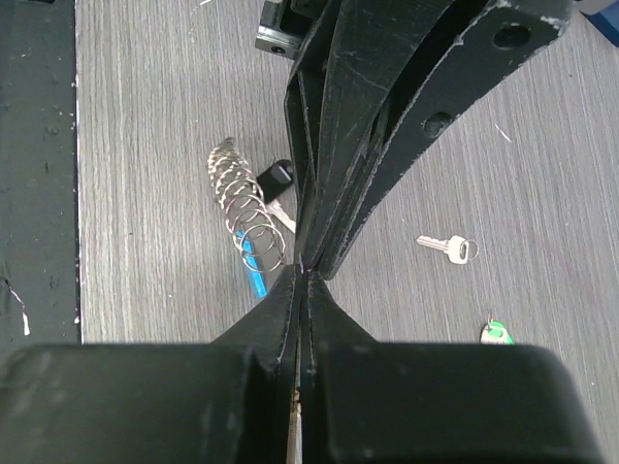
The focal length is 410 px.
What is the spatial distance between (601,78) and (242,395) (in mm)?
551

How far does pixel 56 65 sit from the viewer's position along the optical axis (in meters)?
0.283

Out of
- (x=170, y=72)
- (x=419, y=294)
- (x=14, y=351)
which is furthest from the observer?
(x=419, y=294)

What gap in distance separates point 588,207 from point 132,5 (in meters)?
0.457

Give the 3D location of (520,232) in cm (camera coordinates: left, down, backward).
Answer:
(-19.9, 0.0, -37.9)

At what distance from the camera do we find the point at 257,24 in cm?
33.2

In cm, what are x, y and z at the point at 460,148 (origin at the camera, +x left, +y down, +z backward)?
(-14.0, -7.7, -37.3)

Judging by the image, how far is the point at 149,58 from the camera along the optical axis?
302mm

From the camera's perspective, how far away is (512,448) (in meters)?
0.029

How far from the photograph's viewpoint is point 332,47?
10.7cm

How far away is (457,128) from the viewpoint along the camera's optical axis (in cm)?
37.5

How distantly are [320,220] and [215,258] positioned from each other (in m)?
0.168

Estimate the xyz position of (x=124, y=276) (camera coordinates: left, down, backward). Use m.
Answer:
(0.128, 0.031, -0.277)

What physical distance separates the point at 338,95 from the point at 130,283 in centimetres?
22.2

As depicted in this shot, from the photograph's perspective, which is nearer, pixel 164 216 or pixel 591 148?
pixel 164 216

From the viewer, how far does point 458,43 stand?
3.80 inches

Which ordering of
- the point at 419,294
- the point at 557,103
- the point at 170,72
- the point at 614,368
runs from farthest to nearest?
the point at 557,103, the point at 614,368, the point at 419,294, the point at 170,72

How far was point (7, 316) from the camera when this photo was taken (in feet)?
0.835

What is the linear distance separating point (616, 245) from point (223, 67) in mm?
420

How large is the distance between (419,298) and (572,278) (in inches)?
6.69

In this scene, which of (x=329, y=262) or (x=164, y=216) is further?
(x=164, y=216)

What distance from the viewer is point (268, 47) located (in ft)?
0.531

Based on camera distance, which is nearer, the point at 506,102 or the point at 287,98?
the point at 287,98
